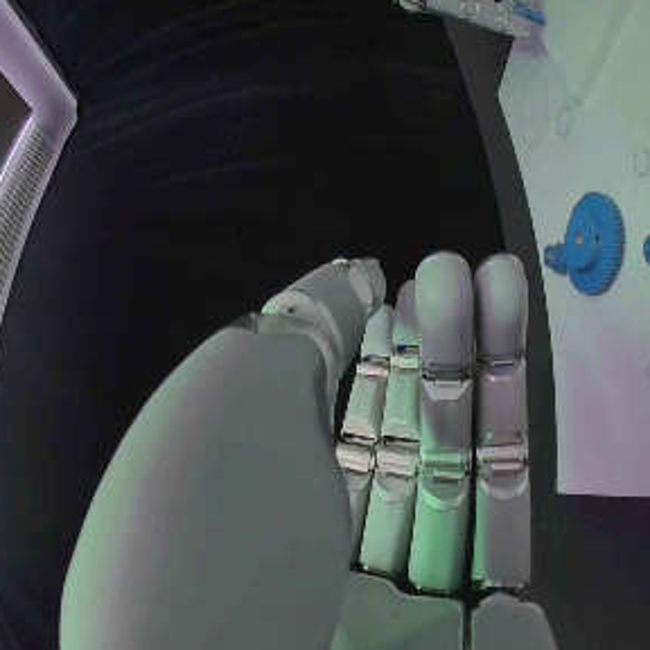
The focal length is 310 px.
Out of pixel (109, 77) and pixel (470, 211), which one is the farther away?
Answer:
Pixel (109, 77).
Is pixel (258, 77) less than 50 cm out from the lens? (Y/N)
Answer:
N.
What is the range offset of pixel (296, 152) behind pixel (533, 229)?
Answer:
About 53.7 cm.
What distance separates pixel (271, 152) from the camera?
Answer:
About 82.7 cm.
